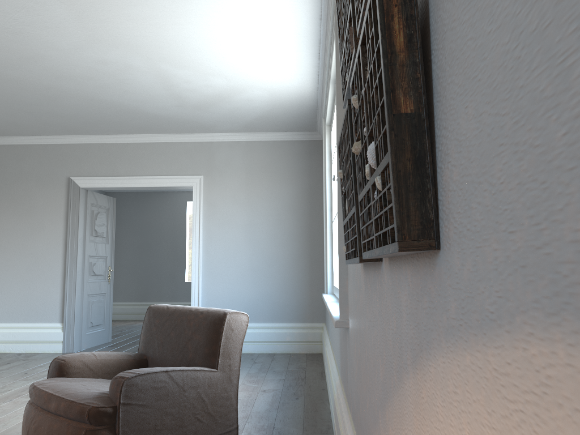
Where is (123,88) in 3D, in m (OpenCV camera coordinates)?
(-1.59, -1.20, 4.81)

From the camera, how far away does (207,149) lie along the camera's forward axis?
21.2 feet

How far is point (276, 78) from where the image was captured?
457cm

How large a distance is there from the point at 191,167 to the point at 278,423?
3.87m

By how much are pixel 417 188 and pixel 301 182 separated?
568 centimetres

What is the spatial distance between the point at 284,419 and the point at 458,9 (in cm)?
325

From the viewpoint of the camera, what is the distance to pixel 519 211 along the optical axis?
42 cm

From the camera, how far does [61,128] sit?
6134 mm

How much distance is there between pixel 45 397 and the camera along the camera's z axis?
7.71 feet

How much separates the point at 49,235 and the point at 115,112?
1992 mm

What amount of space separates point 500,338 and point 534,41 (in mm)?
263

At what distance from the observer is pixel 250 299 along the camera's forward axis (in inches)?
245

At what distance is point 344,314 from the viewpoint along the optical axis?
7.76ft

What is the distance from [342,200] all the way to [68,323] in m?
5.61

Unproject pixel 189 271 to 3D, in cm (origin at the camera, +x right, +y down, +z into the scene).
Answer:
(-254, 145, 1268)

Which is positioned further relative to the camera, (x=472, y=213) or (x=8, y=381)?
(x=8, y=381)

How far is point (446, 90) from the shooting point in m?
0.65

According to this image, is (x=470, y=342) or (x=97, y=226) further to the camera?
(x=97, y=226)

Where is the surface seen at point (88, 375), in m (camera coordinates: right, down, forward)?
(-1.09, 0.87, 2.73)

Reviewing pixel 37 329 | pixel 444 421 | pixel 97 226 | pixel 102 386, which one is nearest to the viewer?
pixel 444 421

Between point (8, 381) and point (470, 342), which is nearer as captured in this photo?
point (470, 342)

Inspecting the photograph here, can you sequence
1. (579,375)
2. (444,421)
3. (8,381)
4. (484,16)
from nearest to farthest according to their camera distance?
1. (579,375)
2. (484,16)
3. (444,421)
4. (8,381)

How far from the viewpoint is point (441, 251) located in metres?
0.68
